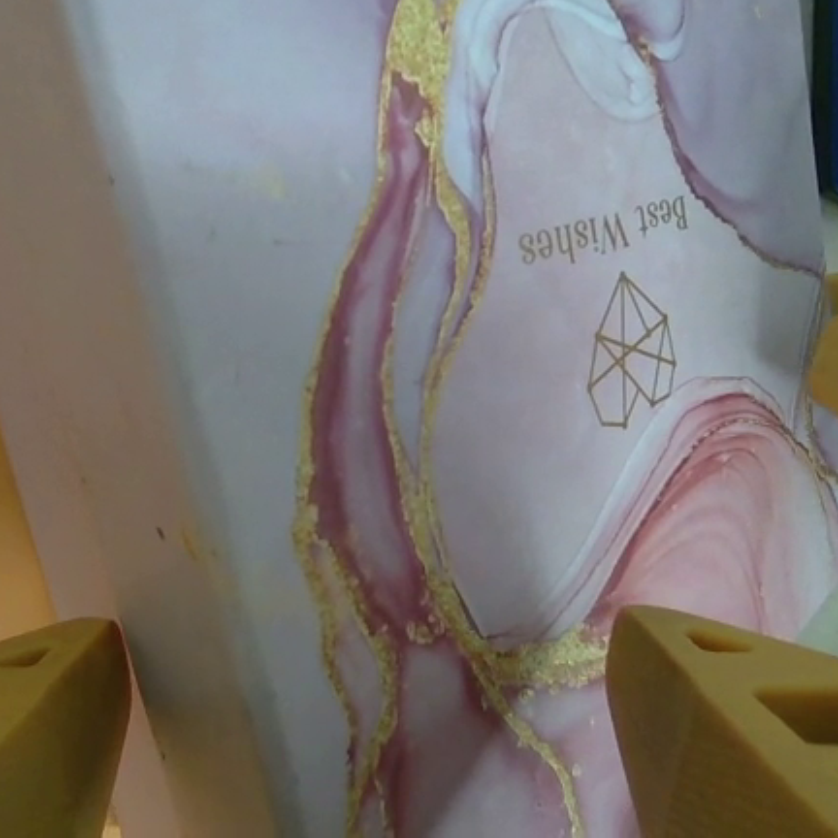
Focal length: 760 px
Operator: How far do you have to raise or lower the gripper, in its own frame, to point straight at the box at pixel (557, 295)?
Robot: up by 37 mm
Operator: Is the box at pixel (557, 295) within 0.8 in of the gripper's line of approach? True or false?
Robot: false
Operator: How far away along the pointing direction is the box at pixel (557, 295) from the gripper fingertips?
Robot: about 24 mm
